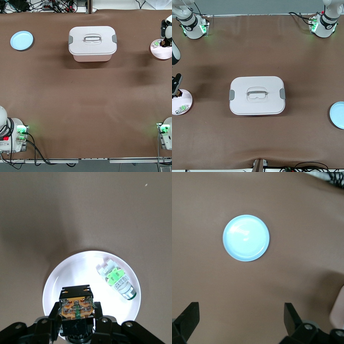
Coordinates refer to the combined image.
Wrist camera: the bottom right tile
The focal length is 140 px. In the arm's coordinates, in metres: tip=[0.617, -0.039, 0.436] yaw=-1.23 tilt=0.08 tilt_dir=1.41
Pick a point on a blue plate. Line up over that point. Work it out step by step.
Blue plate: at (246, 238)
Spot straight below the gripper: (255, 265)
Offset right in the image ≈ -0.036 m
Offset up in the image ≈ 0.115 m
Image right, in the arm's axes = (cos(yaw), sin(yaw)) = (cos(-1.23), sin(-1.23)) = (0.334, -0.942)
Image up, in the arm's axes = (-sin(yaw), cos(yaw)) = (0.942, 0.334)
Move = offset right × image right + offset up × image up = -0.036 × (0.334, -0.942) + 0.115 × (0.942, 0.334) = (0.096, 0.072) m
Target = tip + move = (0.617, -0.039) + (0.096, 0.072) = (0.713, 0.033) m
Distance to move = √(0.096² + 0.072²) = 0.120 m
Lined up before moving (within 0.02 m)? 0.120 ≥ 0.02, so no
